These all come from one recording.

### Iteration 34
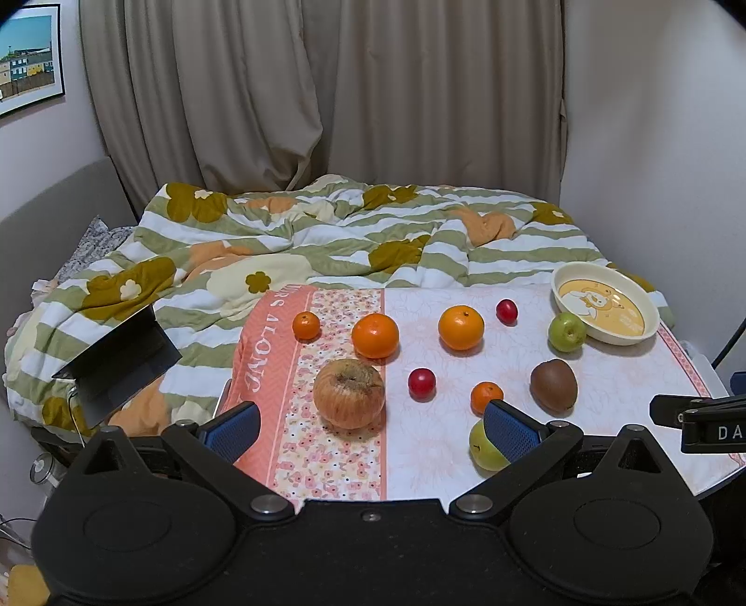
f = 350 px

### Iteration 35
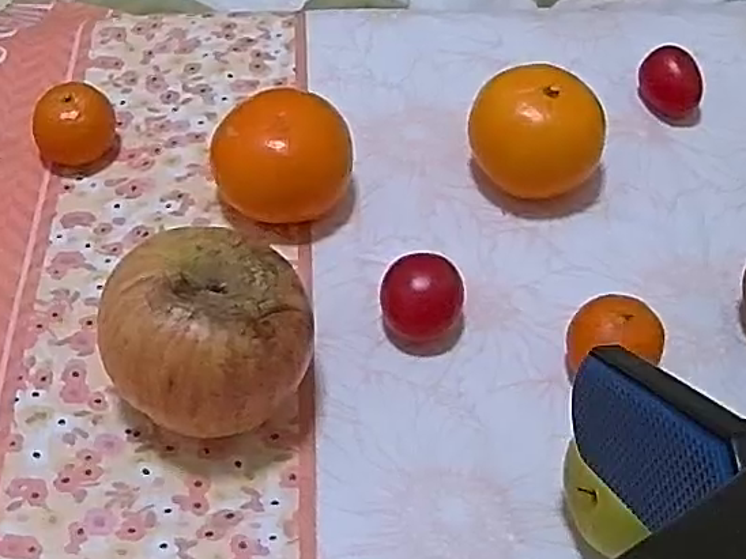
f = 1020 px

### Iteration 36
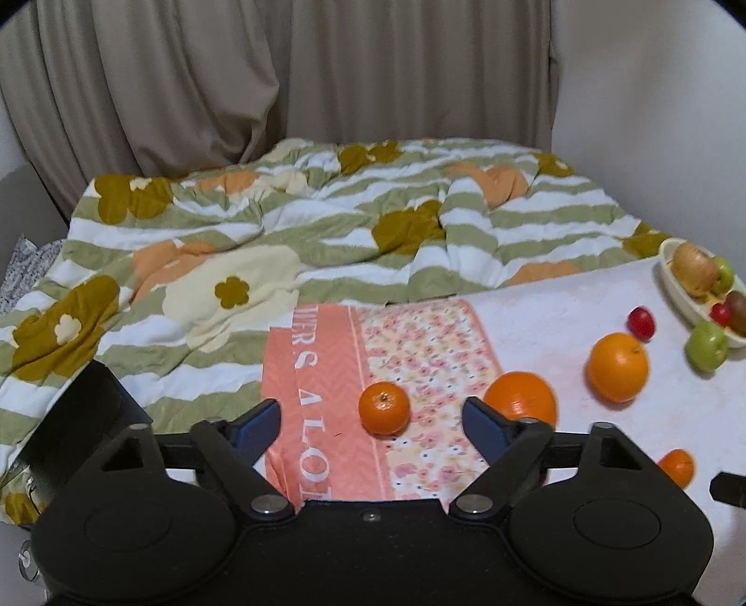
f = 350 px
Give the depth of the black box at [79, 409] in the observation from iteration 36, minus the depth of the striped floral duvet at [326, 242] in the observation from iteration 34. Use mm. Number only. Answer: -583
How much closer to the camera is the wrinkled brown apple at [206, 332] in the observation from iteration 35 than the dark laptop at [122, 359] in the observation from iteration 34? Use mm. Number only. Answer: 387
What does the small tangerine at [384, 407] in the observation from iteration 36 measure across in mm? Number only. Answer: 37
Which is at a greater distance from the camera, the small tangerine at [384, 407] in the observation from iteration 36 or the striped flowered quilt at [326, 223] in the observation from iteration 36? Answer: striped flowered quilt
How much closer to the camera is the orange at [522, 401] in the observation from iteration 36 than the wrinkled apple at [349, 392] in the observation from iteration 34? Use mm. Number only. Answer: 108
